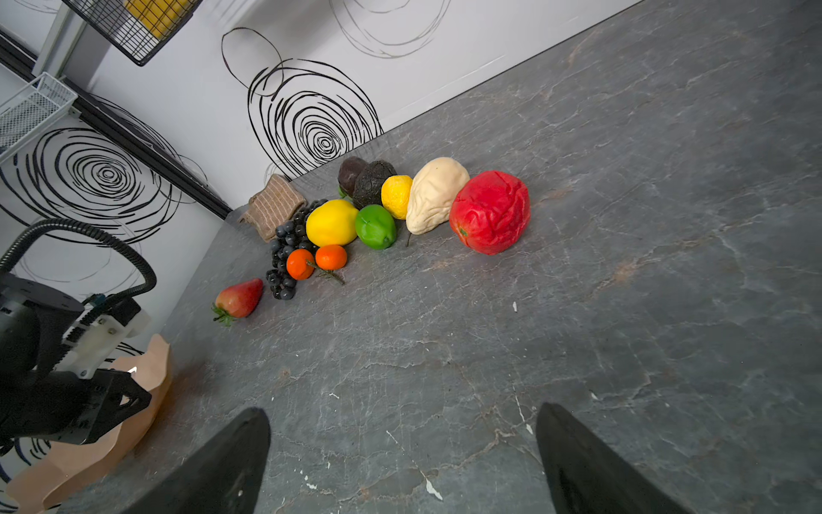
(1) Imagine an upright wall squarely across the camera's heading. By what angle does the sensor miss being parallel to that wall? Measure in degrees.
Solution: About 44 deg
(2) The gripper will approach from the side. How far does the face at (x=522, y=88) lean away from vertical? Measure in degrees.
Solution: About 90 deg
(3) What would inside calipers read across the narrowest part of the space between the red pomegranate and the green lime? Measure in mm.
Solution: About 105 millimeters
